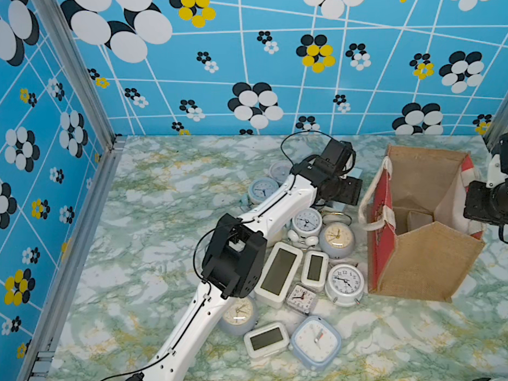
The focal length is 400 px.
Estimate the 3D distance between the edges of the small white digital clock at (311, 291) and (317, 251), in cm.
9.4
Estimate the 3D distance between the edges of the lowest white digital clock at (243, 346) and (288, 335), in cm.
9.5
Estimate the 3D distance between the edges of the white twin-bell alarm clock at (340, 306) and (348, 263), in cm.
9.6
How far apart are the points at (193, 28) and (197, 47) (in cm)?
5.3
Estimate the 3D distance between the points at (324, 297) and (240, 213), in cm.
30.5
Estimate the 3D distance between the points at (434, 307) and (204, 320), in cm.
52.6
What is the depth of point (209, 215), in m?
1.057
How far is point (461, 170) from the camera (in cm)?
88.6
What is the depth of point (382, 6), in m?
0.952
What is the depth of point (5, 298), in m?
0.817
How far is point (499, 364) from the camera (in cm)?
82.4
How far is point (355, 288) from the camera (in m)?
0.885
